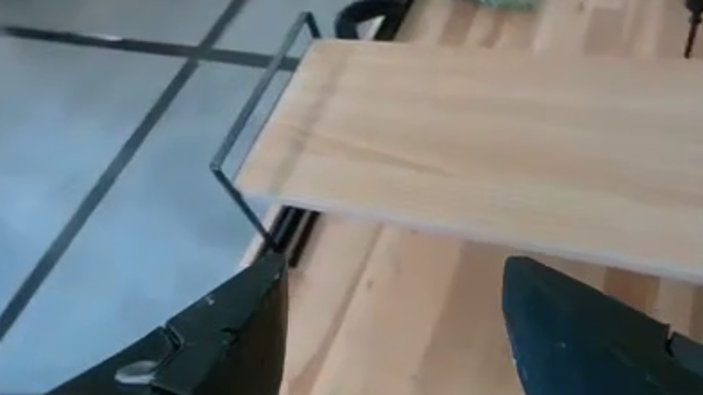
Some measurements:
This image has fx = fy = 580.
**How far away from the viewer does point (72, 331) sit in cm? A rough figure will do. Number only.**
174

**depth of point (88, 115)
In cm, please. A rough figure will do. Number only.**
236

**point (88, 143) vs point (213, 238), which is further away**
point (88, 143)

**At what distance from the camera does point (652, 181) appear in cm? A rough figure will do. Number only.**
41

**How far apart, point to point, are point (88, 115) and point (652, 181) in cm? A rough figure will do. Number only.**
236

